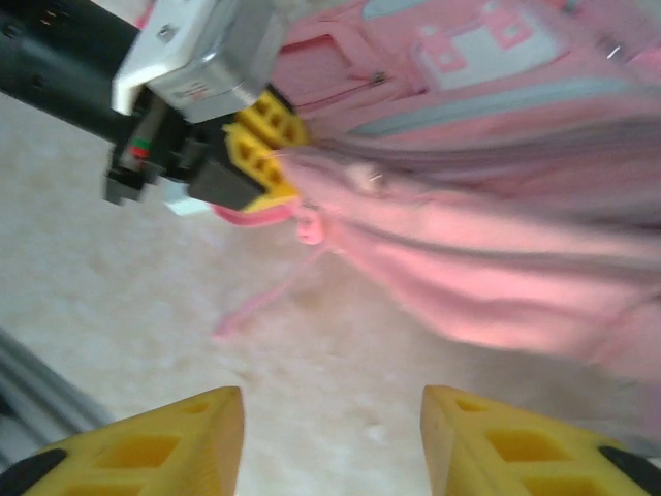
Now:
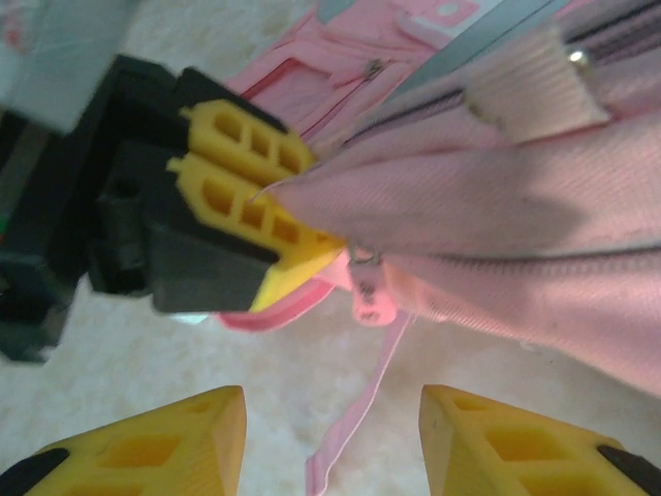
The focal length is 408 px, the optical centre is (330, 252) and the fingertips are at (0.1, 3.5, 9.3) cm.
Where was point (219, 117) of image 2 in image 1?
[259, 101]
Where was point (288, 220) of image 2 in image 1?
[278, 171]
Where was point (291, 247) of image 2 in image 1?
[276, 186]
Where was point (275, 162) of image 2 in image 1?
[281, 133]
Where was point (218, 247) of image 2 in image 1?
[237, 177]
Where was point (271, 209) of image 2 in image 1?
[271, 162]
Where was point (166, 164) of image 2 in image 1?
[222, 126]
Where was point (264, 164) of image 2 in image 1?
[275, 133]
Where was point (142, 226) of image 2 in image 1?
[202, 157]
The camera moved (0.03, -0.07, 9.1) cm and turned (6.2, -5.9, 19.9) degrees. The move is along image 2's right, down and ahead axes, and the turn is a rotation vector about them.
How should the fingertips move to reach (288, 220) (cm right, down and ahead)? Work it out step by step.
Same point in image 1: (278, 171)
Lens distortion: small, but the point shifts too little to triangulate reliably
Depth by eye: about 12.7 cm
Right of the camera = (x - centre x) * depth / focal length = (288 - 330) * 12.7 / 408 = -1.3 cm
Down from the camera = (y - centre y) * depth / focal length = (220 - 252) * 12.7 / 408 = -1.0 cm
From the fingertips = (right, down, depth) - fingertips = (-1.3, -1.0, 12.7) - (0.1, 3.5, 9.3) = (-1.4, -4.5, 3.4) cm
Between the fingers? no
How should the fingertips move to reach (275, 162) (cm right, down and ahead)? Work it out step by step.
Same point in image 1: (281, 133)
Lens distortion: small
Corrected for the turn = (281, 133) rotated by (-6.2, 5.9, -19.9) degrees = (294, 196)
Shift in y = 196 - 162 = 34 px
Pixels from centre = 196 - 252 = -56 px
Depth = (focal length * move down - pixels from centre * move ahead) / shift = (408 * (-0.07) - (-56) * 9.1) / 34 = (-28.56 - (-509.6)) / 34 = 481.04 / 34 = 14.1 cm
Right of the camera = (x - centre x) * depth / focal length = (275 - 330) * 14.1 / 408 = -1.9 cm
Down from the camera = (y - centre y) * depth / focal length = (162 - 252) * 14.1 / 408 = -3.1 cm
From the fingertips = (right, down, depth) - fingertips = (-1.9, -3.1, 14.1) - (0.1, 3.5, 9.3) = (-2.0, -6.6, 4.8) cm
Between the fingers? no
